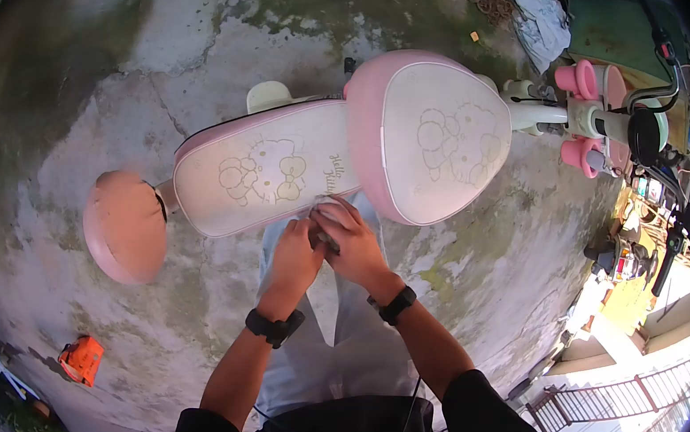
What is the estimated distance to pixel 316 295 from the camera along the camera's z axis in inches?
50.67

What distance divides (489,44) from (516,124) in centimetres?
44.3

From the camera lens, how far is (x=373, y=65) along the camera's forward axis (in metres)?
0.325

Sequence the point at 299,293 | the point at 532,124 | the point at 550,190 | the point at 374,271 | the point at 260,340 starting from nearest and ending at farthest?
the point at 260,340 < the point at 299,293 < the point at 374,271 < the point at 532,124 < the point at 550,190

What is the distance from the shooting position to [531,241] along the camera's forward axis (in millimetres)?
1728

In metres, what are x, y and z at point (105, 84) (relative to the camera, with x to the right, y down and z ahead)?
(-0.882, -0.518, 0.634)

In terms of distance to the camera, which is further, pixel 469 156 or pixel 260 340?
pixel 469 156

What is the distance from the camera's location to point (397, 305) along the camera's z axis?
0.373 meters

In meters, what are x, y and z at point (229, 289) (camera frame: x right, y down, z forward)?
(-0.533, 0.341, 1.150)

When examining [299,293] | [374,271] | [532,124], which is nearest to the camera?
[299,293]

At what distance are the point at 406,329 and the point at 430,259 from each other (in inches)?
44.24

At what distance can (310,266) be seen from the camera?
375 millimetres

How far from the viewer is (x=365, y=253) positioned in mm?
401

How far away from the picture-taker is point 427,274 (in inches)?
58.17

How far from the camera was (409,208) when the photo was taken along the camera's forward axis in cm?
36.9

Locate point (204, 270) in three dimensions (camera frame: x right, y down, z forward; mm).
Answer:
(-618, 241, 1074)

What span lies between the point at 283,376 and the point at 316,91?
0.898m

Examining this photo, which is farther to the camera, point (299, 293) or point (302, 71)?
point (302, 71)

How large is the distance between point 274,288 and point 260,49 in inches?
31.96

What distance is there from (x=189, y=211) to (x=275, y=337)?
0.235 m

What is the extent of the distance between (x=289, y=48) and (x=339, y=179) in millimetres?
650

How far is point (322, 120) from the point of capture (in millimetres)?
402
